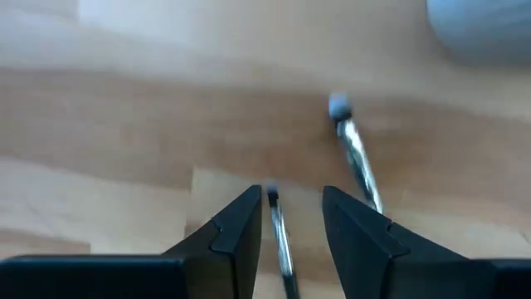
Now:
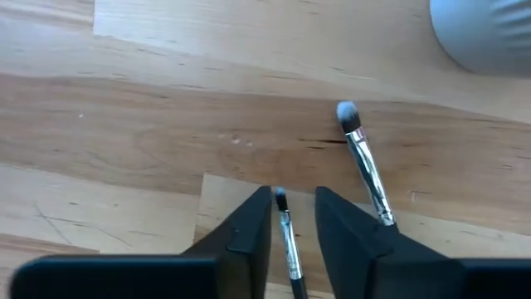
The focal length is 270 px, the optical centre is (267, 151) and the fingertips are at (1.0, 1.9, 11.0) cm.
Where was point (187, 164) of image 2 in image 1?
[176, 158]
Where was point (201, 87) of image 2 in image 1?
[189, 78]
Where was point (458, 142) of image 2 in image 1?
[453, 135]
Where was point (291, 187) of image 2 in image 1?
[283, 182]
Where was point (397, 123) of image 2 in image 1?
[390, 115]
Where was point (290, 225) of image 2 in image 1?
[282, 221]
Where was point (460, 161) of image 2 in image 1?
[455, 154]
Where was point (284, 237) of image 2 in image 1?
[275, 234]
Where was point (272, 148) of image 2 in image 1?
[263, 141]
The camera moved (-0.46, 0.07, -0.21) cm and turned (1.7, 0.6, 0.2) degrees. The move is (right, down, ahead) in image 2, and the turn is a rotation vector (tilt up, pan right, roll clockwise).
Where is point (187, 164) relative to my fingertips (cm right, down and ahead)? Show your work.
Same point in image 1: (176, 158)
Lens distortion: small
Without the rotation = (176, 158) rotated by (-1.7, -0.6, -0.2) degrees = (173, 166)
Disparity in x = 173 − 187 = -14 px
Pixels from centre = 173 − 267 = -94 px
Depth = (focal length × move right − pixels from centre × move ahead) ÷ disparity = (270 × (-0.46) − (-94) × (-0.21)) ÷ (-14) = (-124.2 − 19.74) ÷ (-14) = -143.94 ÷ (-14) = 10.3 cm
Right of the camera = (x − centre x) × depth ÷ focal length = (187 − 267) × 10.3 ÷ 270 = -3.1 cm
Down from the camera = (y − centre y) × depth ÷ focal length = (164 − 151) × 10.3 ÷ 270 = 0.5 cm
Offset = (right, down, depth) − fingertips = (-3.1, 0.5, 10.3) − (1.0, 1.9, 11.0) = (-4.1, -1.4, -0.7) cm
Between the fingers? maybe
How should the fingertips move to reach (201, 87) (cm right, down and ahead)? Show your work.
Same point in image 1: (189, 78)
Lens distortion: small
Without the rotation = (189, 78) rotated by (-1.7, -0.6, -0.2) degrees = (186, 87)
Disparity in x = 186 − 201 = -15 px
Pixels from centre = 186 − 267 = -81 px
Depth = (focal length × move right − pixels from centre × move ahead) ÷ disparity = (270 × (-0.46) − (-81) × (-0.21)) ÷ (-15) = (-124.2 − 17.01) ÷ (-15) = -141.21 ÷ (-15) = 9.4 cm
Right of the camera = (x − centre x) × depth ÷ focal length = (201 − 267) × 9.4 ÷ 270 = -2.3 cm
Down from the camera = (y − centre y) × depth ÷ focal length = (87 − 151) × 9.4 ÷ 270 = -2.2 cm
Offset = (right, down, depth) − fingertips = (-2.3, -2.2, 9.4) − (1.0, 1.9, 11.0) = (-3.3, -4.1, -1.6) cm
Between the fingers? no
